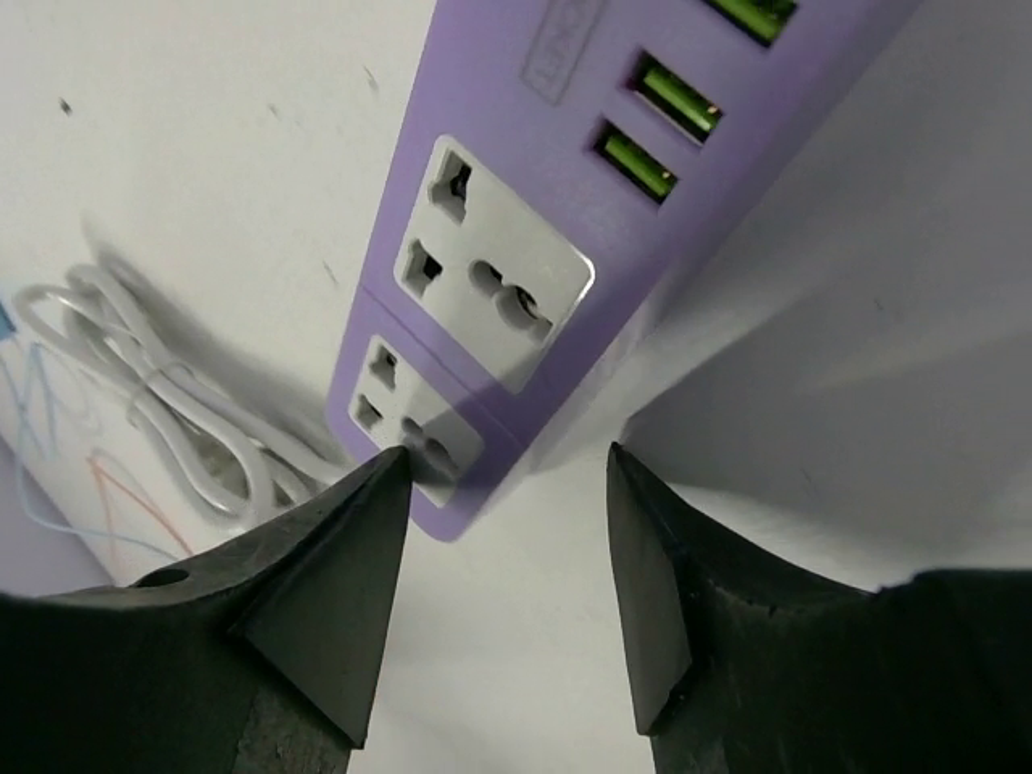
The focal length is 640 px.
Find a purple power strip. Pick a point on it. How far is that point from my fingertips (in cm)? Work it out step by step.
Where the fingertips would meet: pixel (506, 462), depth: about 14.9 cm
Purple power strip: pixel (521, 81), depth: about 8.3 cm
Ahead = object depth - fingertip depth = 8.3 - 14.9 = -6.6 cm
Right of the fingertips: about 0.4 cm
Down from the fingertips: about -5.8 cm
Total distance = sqrt(ahead^2 + right^2 + down^2) = sqrt((-6.6)^2 + 0.4^2 + (-5.8)^2) = 8.8 cm
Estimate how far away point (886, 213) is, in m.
0.09
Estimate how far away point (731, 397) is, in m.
0.12
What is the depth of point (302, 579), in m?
0.08
